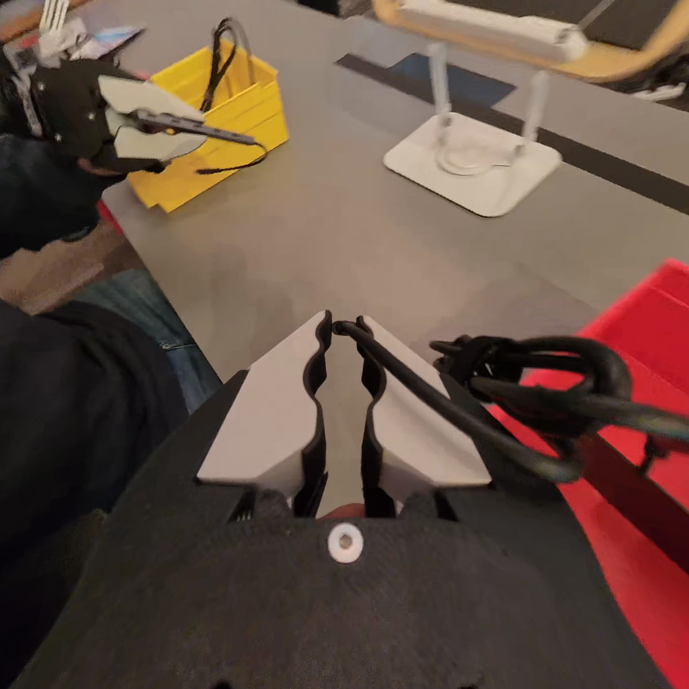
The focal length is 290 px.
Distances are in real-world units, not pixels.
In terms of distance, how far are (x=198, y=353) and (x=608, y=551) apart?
52.2 cm

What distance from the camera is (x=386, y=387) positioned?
3.48 inches

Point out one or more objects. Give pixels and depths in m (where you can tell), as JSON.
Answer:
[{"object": "red bin", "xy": [641, 335], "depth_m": 0.276}, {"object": "yellow bin", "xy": [231, 123]}, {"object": "black usb-c cable", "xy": [429, 395]}, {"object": "short black lead", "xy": [211, 171], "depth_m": 0.505}, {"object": "hub", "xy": [209, 128], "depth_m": 0.316}, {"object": "bundled coil", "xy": [540, 376], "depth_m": 0.250}]

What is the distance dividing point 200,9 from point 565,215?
4.248 feet

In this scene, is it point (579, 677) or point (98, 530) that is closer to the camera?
point (579, 677)

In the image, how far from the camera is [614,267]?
34.5 cm

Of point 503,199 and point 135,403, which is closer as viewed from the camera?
point 135,403

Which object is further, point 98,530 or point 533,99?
point 533,99

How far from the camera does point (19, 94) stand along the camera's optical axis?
25.3 centimetres

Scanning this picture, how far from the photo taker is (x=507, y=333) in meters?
0.333

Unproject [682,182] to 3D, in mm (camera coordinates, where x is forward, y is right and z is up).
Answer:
(377, 441, 212)

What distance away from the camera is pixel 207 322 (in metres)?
0.407

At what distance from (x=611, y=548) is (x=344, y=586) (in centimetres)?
32.4

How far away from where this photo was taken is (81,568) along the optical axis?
0.248m

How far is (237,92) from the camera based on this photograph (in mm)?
603

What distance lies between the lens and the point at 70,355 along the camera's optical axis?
0.334m

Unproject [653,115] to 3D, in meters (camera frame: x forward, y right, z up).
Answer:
(0.433, 0.463, 0.343)
